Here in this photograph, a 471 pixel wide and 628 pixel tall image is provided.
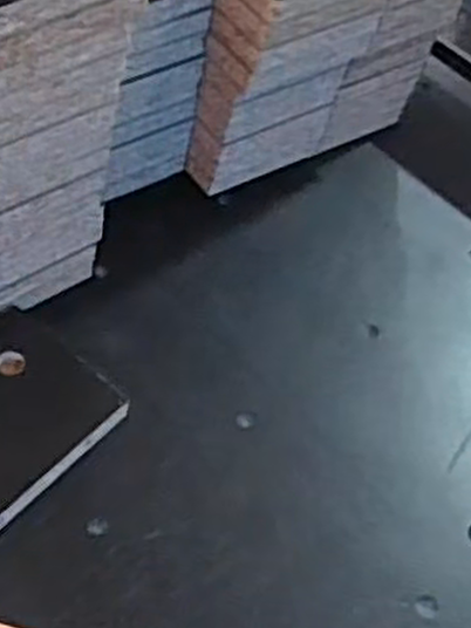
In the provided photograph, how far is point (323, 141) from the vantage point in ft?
2.062

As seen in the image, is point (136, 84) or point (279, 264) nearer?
point (136, 84)

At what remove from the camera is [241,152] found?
22.53 inches

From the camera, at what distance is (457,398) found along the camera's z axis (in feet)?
1.822

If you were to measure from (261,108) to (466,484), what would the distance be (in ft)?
0.789

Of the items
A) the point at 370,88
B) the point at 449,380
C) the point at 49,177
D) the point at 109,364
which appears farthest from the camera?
the point at 370,88

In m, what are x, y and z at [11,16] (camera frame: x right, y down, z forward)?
(-0.090, -0.120, 0.361)

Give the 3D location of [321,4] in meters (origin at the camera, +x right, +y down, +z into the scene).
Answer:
(0.044, -0.162, 0.490)

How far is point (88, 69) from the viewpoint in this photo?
0.417 meters

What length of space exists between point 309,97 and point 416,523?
260 mm

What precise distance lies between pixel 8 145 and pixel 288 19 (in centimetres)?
16.5

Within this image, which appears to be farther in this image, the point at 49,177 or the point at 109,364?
the point at 109,364

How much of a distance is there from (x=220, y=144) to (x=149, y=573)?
0.835ft

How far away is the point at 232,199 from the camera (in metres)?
0.621

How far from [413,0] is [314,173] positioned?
139mm

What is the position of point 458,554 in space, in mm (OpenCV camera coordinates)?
(113, 124, 492)

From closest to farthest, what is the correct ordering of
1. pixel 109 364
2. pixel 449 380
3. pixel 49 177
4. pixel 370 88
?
1. pixel 49 177
2. pixel 109 364
3. pixel 449 380
4. pixel 370 88

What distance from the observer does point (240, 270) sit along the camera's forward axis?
592 millimetres

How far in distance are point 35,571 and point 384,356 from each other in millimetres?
243

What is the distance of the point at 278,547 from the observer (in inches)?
18.43

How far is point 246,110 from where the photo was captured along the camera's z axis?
1.763ft

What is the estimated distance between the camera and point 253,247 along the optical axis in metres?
0.606

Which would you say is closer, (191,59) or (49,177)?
(49,177)
